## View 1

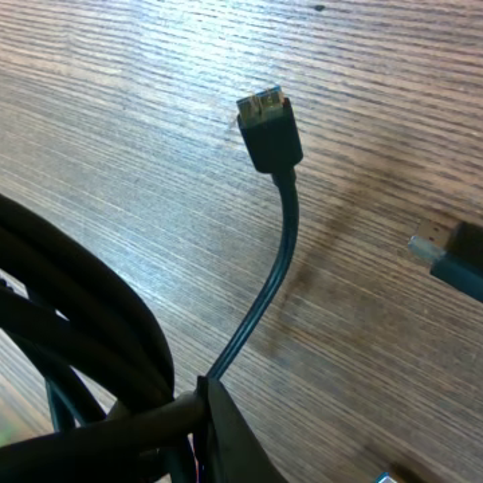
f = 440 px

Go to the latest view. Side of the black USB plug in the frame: right.
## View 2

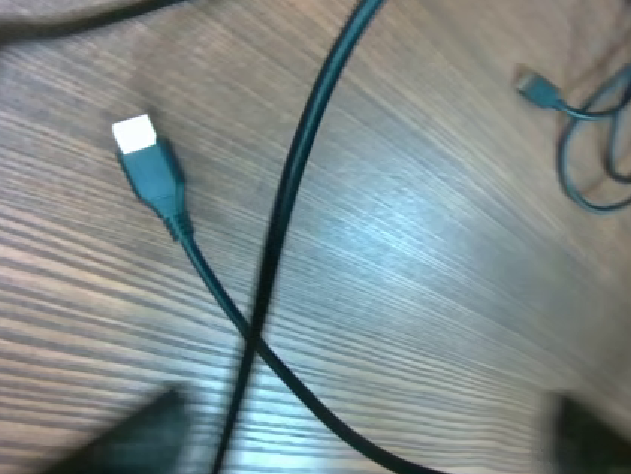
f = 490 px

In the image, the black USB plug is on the left.
